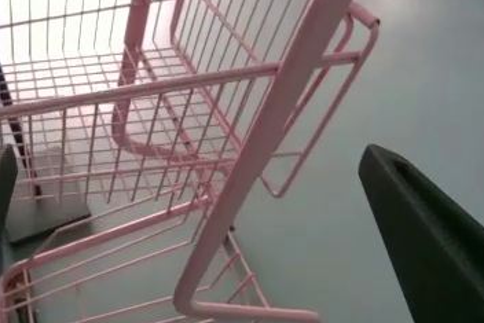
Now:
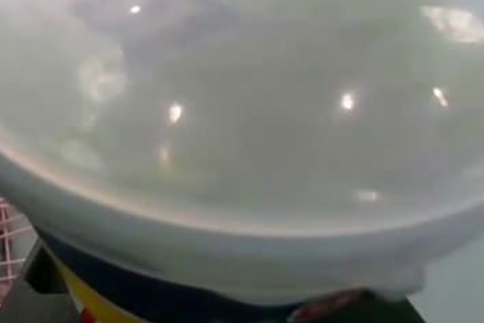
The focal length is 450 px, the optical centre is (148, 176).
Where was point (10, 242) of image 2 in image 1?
[35, 311]
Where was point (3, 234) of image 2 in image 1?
[26, 301]
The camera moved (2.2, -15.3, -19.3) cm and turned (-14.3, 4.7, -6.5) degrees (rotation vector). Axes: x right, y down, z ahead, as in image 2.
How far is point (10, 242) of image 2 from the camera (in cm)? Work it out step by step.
Match in image 1: (35, 311)
Lens distortion: small
Without the rotation = (35, 311) rotated by (14.3, -4.7, 6.5) degrees = (-8, 182)
Disparity in y = 182 − 242 = -60 px
Pixels from centre = 182 − 176 = 6 px
Depth = (focal length × move down − pixels from centre × move ahead) ÷ disparity = (450 × (-15.3) − 6 × (-19.3)) ÷ (-60) = (-6885 − (-115.8)) ÷ (-60) = -6769.2 ÷ (-60) = 112.8 cm
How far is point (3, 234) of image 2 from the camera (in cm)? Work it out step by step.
Match in image 1: (26, 301)
Lens distortion: small
Without the rotation = (26, 301) rotated by (14.3, -4.7, 6.5) degrees = (-17, 171)
Disparity in y = 171 − 234 = -63 px
Pixels from centre = 171 − 176 = -5 px
Depth = (focal length × move down − pixels from centre × move ahead) ÷ disparity = (450 × (-15.3) − (-5) × (-19.3)) ÷ (-63) = (-6885 − 96.5) ÷ (-63) = -6981.5 ÷ (-63) = 110.8 cm
